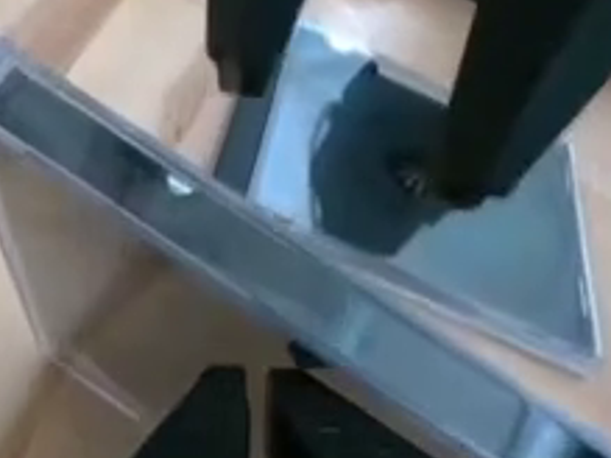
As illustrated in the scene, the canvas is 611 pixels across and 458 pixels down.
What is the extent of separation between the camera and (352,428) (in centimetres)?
8.7

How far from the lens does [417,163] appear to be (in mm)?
361

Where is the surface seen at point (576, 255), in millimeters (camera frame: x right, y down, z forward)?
(101, 11, 366)

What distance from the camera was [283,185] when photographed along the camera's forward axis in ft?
1.038

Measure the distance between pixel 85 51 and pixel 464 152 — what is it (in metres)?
0.215

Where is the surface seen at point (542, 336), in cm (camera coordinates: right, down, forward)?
(7.9, 3.7, 32.4)

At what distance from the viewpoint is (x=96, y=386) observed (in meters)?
0.224

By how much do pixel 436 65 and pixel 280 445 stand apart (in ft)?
1.133

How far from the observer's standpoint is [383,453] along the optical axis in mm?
82

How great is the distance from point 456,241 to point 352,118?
6.4 cm

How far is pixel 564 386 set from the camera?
0.312 metres

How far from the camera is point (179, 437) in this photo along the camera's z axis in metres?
0.083

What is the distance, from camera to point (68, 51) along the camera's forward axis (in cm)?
31.5

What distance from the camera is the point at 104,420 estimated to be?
0.732 ft

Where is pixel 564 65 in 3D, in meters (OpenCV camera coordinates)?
(0.036, -0.023, 0.135)
